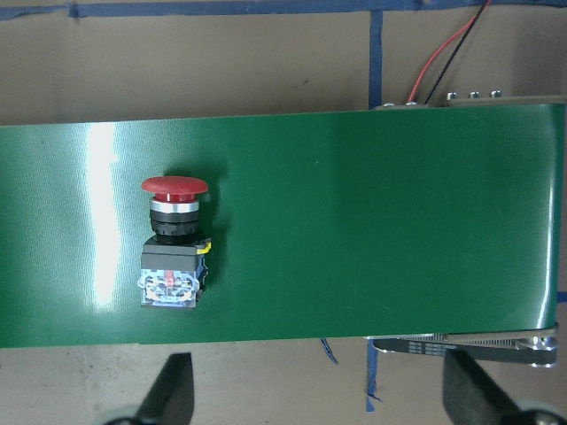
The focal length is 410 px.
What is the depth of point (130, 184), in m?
0.269
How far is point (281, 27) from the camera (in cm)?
32.3
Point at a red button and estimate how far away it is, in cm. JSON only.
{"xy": [170, 188], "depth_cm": 24.7}
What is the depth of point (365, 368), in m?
0.362
